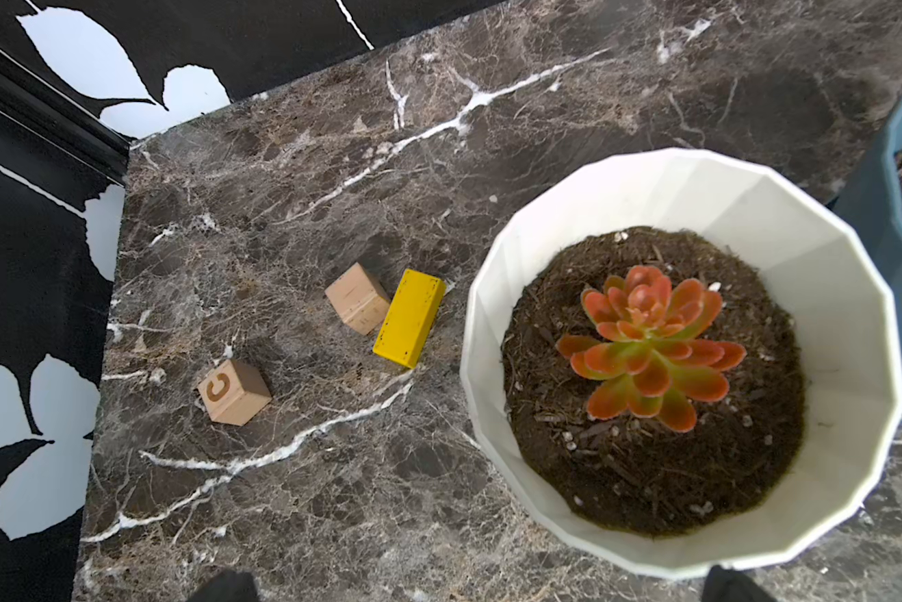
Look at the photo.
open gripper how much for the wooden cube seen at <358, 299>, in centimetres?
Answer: 3.9
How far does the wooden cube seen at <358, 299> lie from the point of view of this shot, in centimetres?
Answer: 30.4
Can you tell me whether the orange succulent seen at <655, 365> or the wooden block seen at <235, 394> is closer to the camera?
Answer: orange succulent
